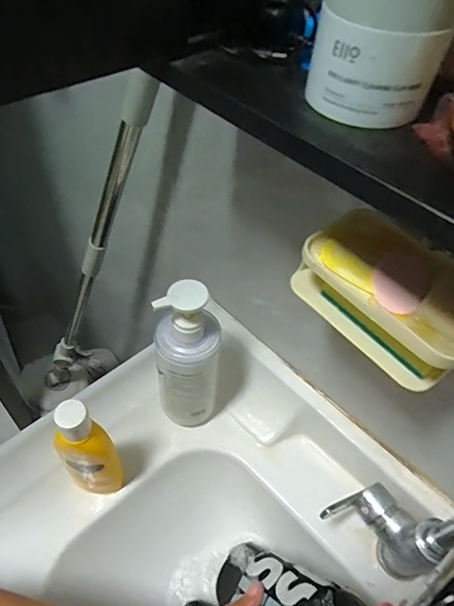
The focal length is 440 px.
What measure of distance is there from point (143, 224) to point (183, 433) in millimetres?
401

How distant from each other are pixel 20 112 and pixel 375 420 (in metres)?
0.78

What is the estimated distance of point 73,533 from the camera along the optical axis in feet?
1.71

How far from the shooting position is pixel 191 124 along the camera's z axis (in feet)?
1.68

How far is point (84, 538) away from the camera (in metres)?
0.52

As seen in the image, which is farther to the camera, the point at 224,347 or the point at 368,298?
the point at 224,347

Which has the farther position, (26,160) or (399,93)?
(26,160)

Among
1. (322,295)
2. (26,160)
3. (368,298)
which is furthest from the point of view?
(26,160)

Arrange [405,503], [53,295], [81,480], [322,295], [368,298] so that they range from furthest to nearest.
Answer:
1. [53,295]
2. [405,503]
3. [81,480]
4. [322,295]
5. [368,298]

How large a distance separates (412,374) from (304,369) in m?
0.26

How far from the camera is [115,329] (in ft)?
3.84

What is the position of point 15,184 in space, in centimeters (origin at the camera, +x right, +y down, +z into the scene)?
(-52.6, -29.4, 108.3)

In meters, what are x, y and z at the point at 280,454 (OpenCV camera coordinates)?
(0.074, 0.212, 0.614)

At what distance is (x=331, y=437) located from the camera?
0.60 m

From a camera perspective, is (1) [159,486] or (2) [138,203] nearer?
(1) [159,486]

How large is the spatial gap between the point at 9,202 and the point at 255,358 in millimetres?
873

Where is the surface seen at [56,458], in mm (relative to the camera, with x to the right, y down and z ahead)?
(-222, 202, 555)

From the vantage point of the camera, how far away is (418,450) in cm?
51.8

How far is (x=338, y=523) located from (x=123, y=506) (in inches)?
10.69

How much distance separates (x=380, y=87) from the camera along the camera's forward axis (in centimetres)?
24.7

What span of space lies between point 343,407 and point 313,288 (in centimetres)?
24.8

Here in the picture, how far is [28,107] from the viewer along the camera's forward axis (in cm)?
78.8

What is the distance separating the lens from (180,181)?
58.0 cm
